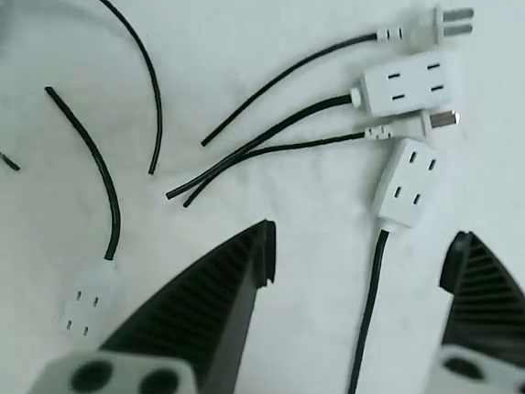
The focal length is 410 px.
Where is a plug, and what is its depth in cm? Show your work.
Position in the image: (92, 295)
Edges: (70, 289), (111, 307)
Span in pixels = √((111 - 70)² + (307 - 289)²) = 45 px
Actual span ≈ 3.1 cm
Distance from the camera = focal length · actual span / span in pixels = 410 · 3.1 / 45 = 28.2 cm
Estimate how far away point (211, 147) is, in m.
0.27
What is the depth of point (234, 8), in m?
0.26
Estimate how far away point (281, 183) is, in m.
0.27
